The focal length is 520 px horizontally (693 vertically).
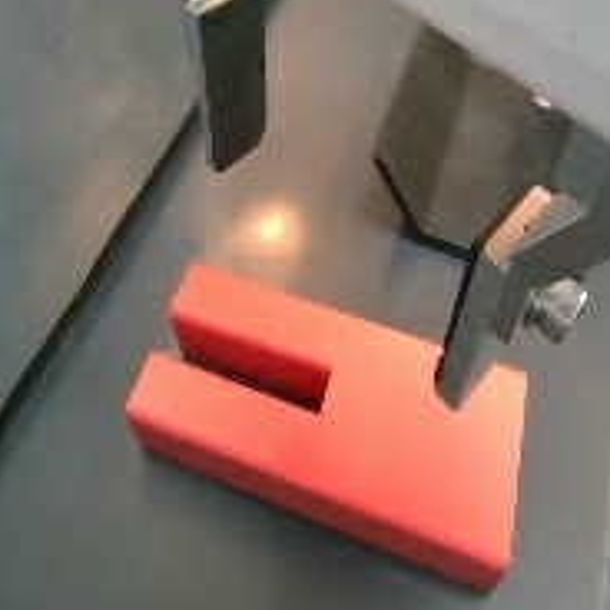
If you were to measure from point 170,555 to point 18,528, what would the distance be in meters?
0.066

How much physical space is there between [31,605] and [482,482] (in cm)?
17.5

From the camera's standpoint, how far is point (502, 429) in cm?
19.6

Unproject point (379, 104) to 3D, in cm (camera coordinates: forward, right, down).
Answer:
(33.0, 4.7, -9.4)

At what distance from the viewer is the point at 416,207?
0.877ft

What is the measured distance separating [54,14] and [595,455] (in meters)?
0.304

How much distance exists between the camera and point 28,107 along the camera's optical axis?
25.5cm

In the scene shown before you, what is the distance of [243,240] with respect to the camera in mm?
280

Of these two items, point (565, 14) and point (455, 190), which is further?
point (455, 190)

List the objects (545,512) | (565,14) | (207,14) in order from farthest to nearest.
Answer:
1. (545,512)
2. (207,14)
3. (565,14)

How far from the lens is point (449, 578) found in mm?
194

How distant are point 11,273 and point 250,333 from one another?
4.47 inches

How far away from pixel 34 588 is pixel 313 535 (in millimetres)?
110

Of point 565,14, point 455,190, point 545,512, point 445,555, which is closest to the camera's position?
point 565,14

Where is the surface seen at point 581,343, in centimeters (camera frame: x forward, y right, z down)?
(24.2, 13.0, 1.4)

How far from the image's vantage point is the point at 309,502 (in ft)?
0.640

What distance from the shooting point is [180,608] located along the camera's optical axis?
19.2cm

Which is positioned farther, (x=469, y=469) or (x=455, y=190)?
(x=455, y=190)

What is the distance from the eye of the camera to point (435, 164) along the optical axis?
28.7 cm

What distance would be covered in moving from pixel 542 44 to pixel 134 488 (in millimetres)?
199

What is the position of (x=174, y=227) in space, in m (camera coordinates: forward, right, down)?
(0.286, -0.072, -0.032)

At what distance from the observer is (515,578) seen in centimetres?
19.3

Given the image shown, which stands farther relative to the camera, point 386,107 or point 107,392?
point 386,107
